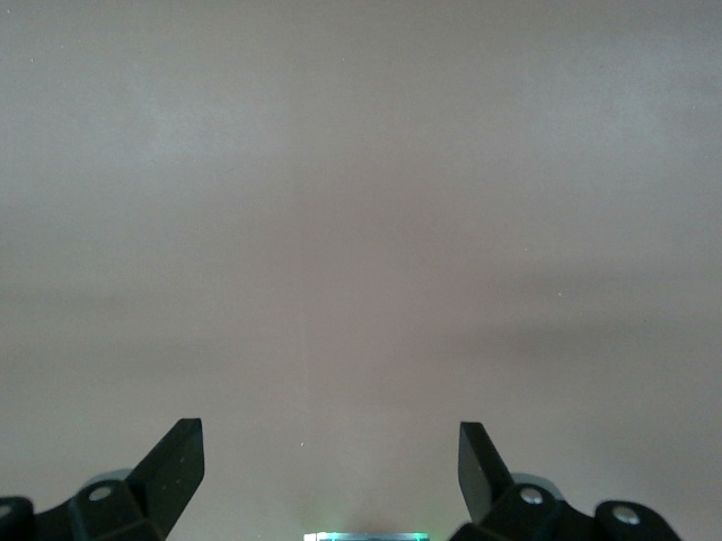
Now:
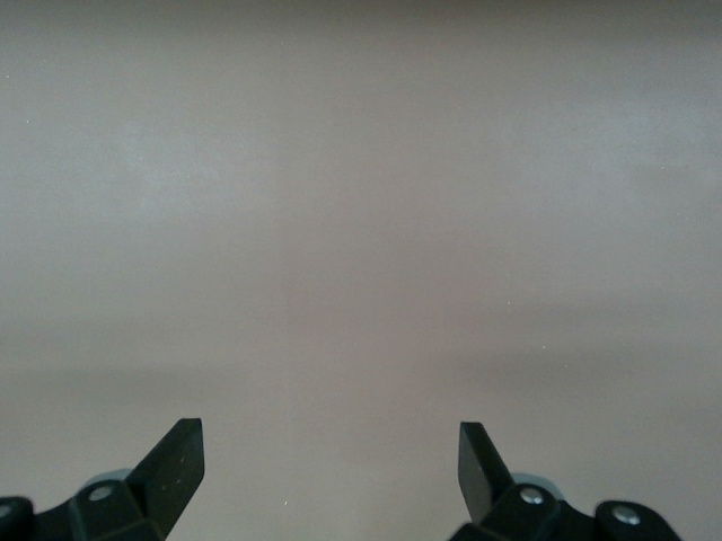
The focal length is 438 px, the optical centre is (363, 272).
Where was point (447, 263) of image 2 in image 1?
[464, 208]
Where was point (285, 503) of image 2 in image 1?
[302, 444]
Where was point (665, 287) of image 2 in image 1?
[687, 234]
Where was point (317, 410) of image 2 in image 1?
[332, 355]
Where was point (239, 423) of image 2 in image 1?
[256, 367]
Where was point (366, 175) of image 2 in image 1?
[382, 116]
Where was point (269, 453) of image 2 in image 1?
[285, 396]
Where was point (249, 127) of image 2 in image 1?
[261, 66]
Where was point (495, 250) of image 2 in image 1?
[514, 195]
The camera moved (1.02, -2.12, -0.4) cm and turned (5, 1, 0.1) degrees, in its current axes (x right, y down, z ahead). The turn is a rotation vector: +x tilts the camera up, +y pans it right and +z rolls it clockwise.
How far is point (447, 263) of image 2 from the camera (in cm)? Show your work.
In image 1: (464, 208)
Lens distortion: small
Corrected for the turn = (464, 208) rotated by (-5, -1, -0.1) degrees = (455, 247)
Parallax in y = 247 - 263 = -16 px
Pixels from centre = 247 - 272 = -25 px
Depth = (focal length × move down - pixels from centre × move ahead) / parallax = (438 × (-2.12) - (-25) × (-0.4)) / (-16) = (-928.56 - 10) / (-16) = -938.56 / (-16) = 58.7 cm
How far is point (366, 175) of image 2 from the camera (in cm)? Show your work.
In image 1: (382, 116)
Lens distortion: small
Corrected for the turn = (382, 116) rotated by (-5, -1, -0.1) degrees = (374, 158)
Parallax in y = 158 - 175 = -17 px
Pixels from centre = 158 - 272 = -114 px
Depth = (focal length × move down - pixels from centre × move ahead) / parallax = (438 × (-2.12) - (-114) × (-0.4)) / (-17) = (-928.56 - 45.6) / (-17) = -974.16 / (-17) = 57.3 cm
